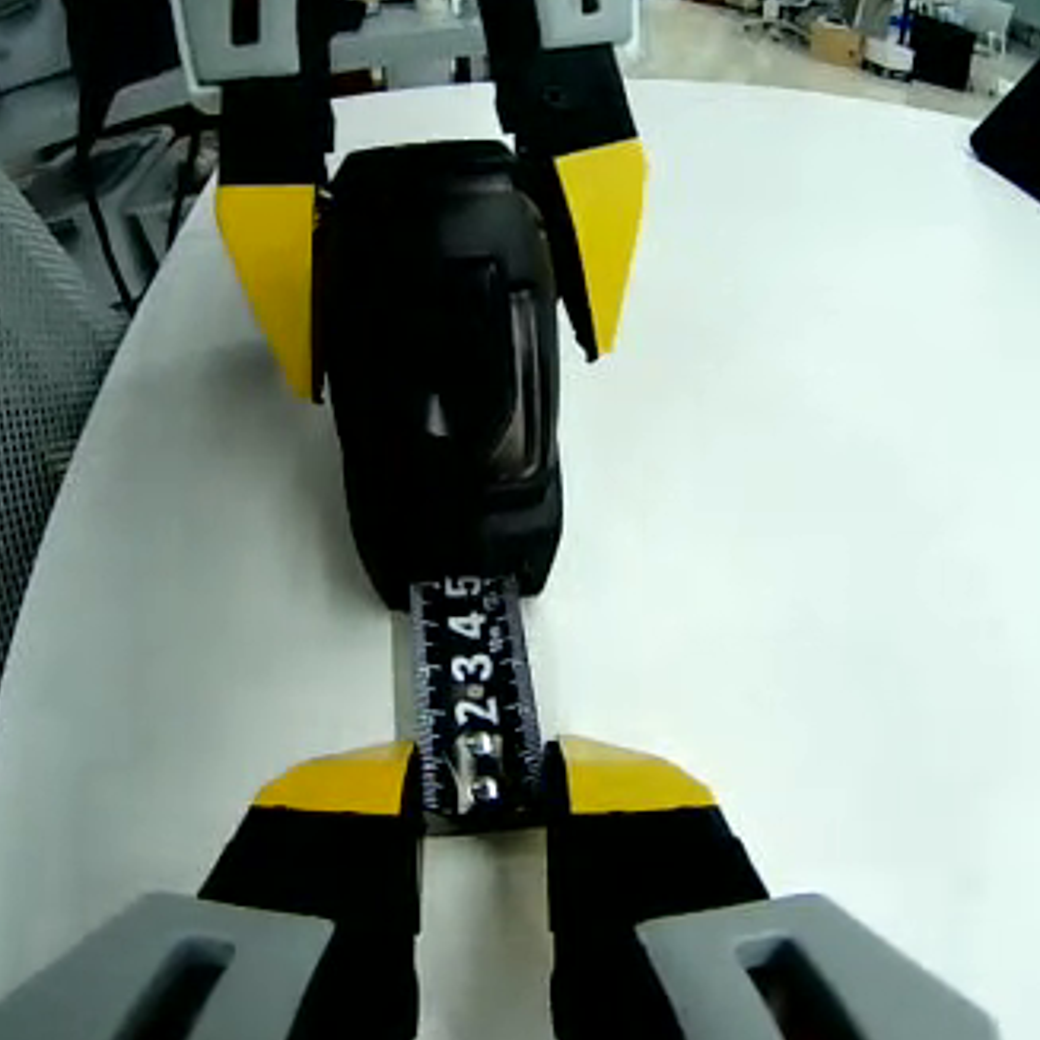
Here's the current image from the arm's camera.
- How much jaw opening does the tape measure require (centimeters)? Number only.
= 2.2
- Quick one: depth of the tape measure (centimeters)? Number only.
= 11.8
